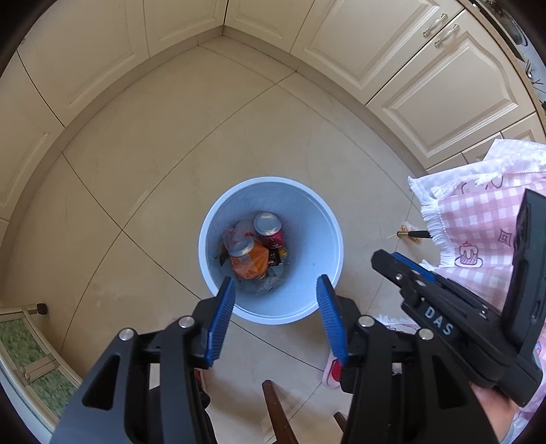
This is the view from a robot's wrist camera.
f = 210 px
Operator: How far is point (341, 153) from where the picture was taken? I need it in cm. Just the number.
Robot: 73.8
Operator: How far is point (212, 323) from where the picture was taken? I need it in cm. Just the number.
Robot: 7.8
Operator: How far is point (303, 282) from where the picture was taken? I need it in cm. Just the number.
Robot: 44.3
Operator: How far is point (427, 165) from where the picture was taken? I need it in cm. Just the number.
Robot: 73.8
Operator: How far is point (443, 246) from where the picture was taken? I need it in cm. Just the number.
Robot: 25.1
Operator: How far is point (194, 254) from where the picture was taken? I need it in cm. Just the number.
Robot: 54.0
